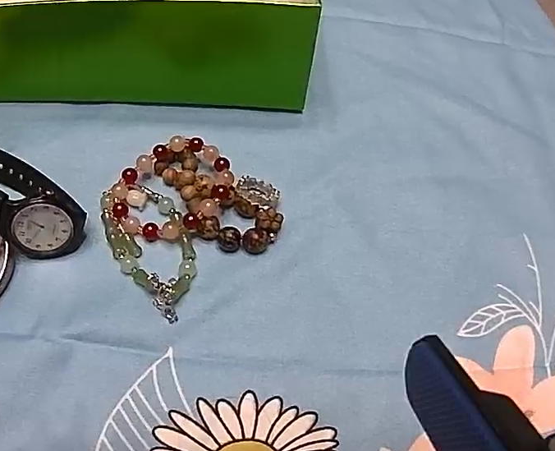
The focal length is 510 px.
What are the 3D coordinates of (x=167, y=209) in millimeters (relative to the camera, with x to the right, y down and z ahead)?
(-53, -8, 239)

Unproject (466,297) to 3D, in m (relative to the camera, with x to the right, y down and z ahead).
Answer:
(0.094, 0.036, 0.236)

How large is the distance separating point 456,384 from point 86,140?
23.2cm

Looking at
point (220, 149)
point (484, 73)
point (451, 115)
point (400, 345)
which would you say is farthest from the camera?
point (484, 73)

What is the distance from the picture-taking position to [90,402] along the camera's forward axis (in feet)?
0.612

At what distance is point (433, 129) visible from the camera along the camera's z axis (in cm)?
29.7

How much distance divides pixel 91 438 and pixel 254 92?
19.5 centimetres

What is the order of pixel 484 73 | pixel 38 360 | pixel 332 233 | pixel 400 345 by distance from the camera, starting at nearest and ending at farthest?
pixel 38 360, pixel 400 345, pixel 332 233, pixel 484 73

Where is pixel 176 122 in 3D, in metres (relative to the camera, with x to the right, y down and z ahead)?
(-0.056, -0.057, 0.275)

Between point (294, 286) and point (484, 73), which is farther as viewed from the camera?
point (484, 73)

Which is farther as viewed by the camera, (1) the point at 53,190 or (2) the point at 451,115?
(2) the point at 451,115

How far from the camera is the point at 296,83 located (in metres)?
0.270

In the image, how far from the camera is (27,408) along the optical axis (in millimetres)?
180

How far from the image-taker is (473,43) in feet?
1.173

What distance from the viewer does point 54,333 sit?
20.0 cm

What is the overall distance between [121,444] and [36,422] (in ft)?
0.121

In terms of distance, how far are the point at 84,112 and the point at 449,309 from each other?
0.737 feet

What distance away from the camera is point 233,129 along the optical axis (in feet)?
0.908

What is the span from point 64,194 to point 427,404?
0.616 feet

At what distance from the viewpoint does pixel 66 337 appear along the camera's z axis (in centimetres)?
20.0

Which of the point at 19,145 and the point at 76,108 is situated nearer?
the point at 19,145

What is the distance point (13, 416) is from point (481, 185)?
26.6 centimetres

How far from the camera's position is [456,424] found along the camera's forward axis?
0.090 meters
